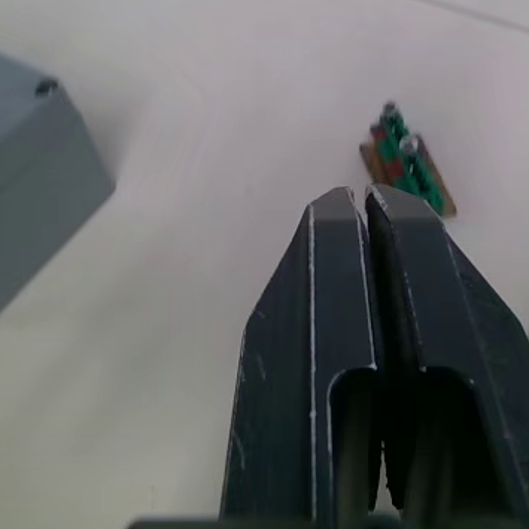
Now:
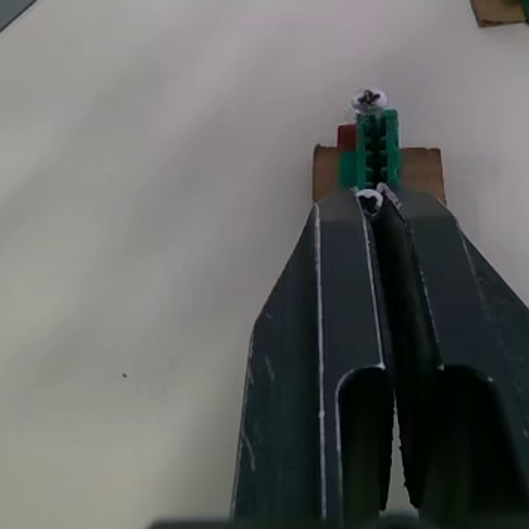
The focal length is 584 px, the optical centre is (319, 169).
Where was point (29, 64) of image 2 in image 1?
[75, 277]
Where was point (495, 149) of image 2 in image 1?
hidden
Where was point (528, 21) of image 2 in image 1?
hidden
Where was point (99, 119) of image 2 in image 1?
[127, 314]
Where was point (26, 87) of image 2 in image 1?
[74, 294]
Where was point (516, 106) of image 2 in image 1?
hidden
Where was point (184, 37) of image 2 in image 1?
[183, 250]
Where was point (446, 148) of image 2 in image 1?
hidden
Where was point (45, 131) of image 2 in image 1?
[90, 326]
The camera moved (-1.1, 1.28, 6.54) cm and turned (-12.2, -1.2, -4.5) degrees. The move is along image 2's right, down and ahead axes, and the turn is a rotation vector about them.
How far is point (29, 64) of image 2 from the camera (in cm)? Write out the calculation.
In image 1: (75, 277)
Lens distortion: small
With the camera's turn undone = (75, 277) rotated by (12.2, 1.2, 4.5) degrees = (90, 133)
Shift in y = 133 − 64 = 69 px
Pixels from centre = 133 − 169 = -36 px
Depth = (focal length × move down − pixels from centre × move ahead) ÷ shift = (584 × 1.28 − (-36) × 6.54) ÷ 69 = (747.52 − (-235.44)) ÷ 69 = 982.96 ÷ 69 = 14.2 cm
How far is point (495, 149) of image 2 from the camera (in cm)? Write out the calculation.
In image 1: hidden, so can't triangulate
Depth ≈ 12.6 cm
